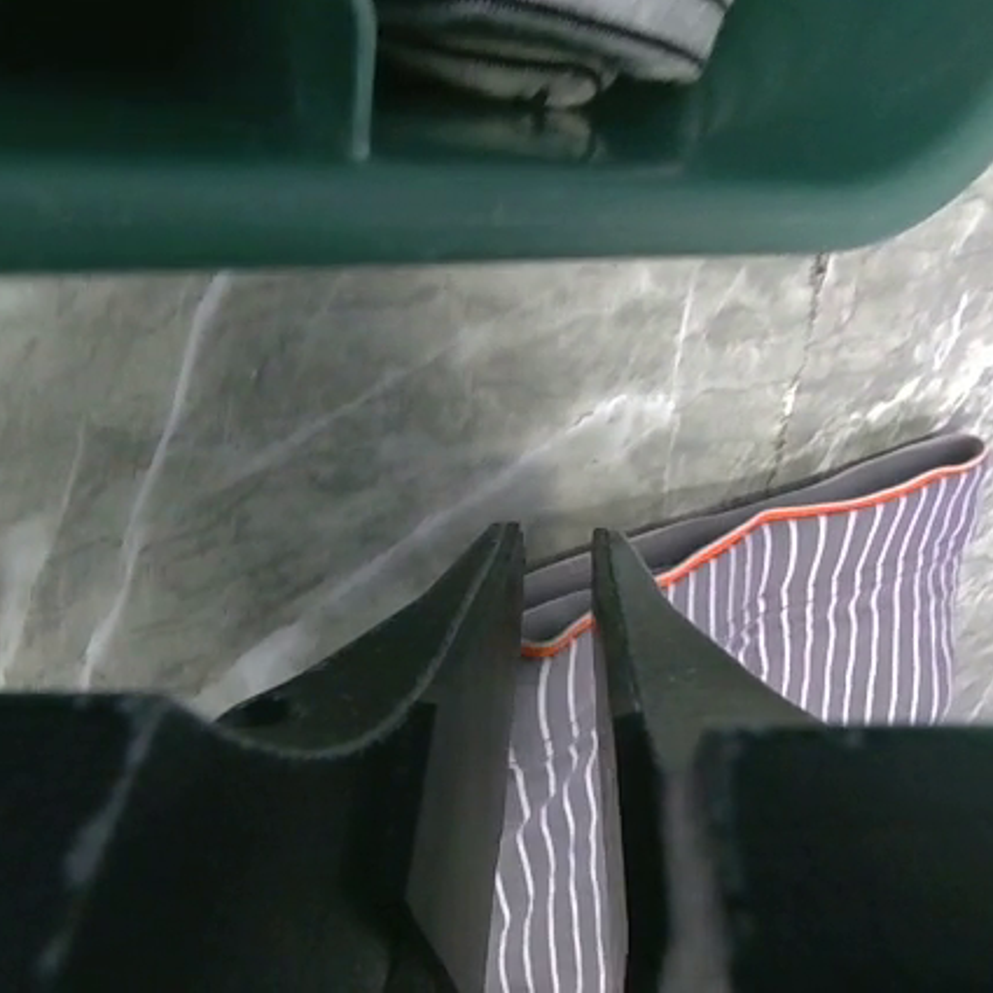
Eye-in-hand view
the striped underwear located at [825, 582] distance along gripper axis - 3.4cm.
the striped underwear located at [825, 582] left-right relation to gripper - Right.
